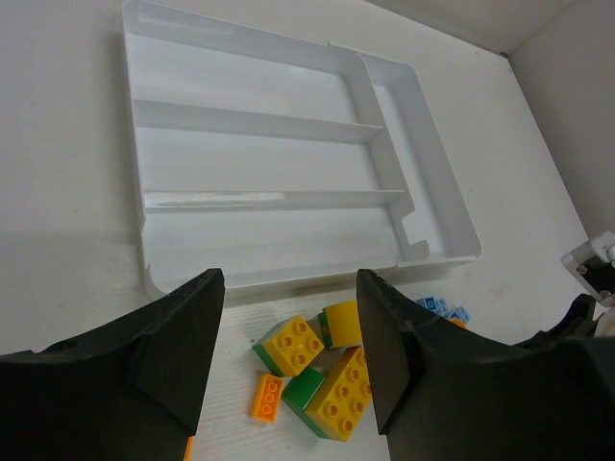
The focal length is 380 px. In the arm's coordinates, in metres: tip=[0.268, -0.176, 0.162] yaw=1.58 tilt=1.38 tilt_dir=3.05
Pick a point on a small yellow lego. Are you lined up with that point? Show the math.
Small yellow lego: pixel (336, 408)
Spot straight below the gripper: (202, 344)
Error right in the picture: about 0.094 m
Error up in the picture: about -0.044 m
Picture right, in the arm's axes = (cos(yaw), sin(yaw)) = (cos(1.58), sin(1.58)) = (-0.009, 1.000)
Picture up, in the arm's axes = (-sin(yaw), cos(yaw)) = (-1.000, -0.009)
Move = error right * picture right + error up * picture up = 0.094 * (-0.009, 1.000) + (-0.044) * (-1.000, -0.009) = (0.043, 0.094) m
Target = tip + move = (0.268, -0.176) + (0.043, 0.094) = (0.311, -0.082) m
Distance to move = sqrt(0.043^2 + 0.094^2) = 0.103 m
Lined up (within 0.02 m)? 0.103 >= 0.02, so no
